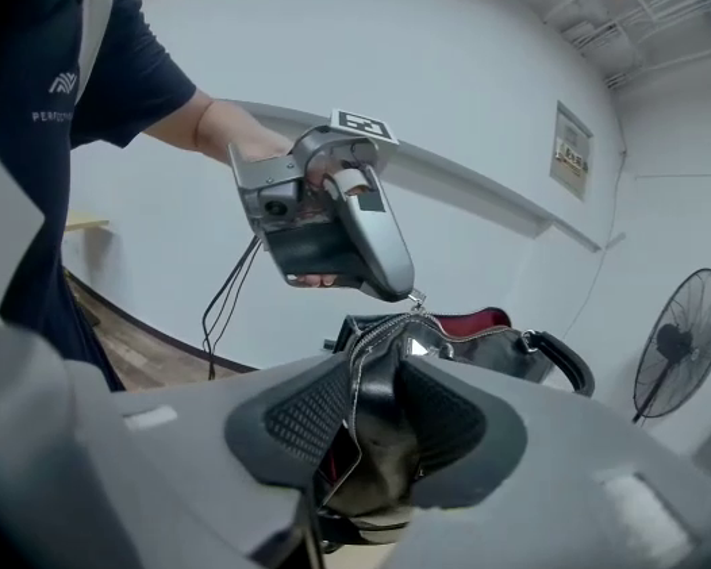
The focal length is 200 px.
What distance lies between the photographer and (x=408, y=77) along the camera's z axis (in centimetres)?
60.2

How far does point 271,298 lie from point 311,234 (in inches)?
38.06

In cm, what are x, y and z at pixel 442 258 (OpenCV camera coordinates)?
(46.4, -13.1, 102.5)

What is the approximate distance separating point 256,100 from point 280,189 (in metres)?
0.92

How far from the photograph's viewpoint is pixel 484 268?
1.06m

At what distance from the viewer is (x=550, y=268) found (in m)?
1.01

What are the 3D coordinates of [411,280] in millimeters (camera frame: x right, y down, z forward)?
(39, -2, 140)

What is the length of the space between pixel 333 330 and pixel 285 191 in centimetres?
103.8

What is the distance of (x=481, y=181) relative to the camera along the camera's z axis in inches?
32.39

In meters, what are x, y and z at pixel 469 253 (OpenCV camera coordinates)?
(0.633, -0.162, 1.023)

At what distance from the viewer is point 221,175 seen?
816 millimetres

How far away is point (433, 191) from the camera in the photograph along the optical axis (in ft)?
2.96

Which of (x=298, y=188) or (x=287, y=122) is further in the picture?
(x=287, y=122)

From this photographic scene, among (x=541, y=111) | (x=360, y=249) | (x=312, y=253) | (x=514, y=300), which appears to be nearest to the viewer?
(x=360, y=249)

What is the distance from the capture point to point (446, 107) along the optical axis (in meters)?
0.65

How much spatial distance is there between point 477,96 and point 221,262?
4.991ft

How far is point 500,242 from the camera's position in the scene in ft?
3.31

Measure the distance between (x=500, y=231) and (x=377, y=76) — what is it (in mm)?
1040

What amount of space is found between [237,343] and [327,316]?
58.1 cm

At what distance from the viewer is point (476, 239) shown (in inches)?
39.32

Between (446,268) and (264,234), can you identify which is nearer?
(264,234)

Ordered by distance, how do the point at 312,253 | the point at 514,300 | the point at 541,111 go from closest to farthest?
the point at 312,253 → the point at 541,111 → the point at 514,300

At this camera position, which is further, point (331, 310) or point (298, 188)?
point (331, 310)
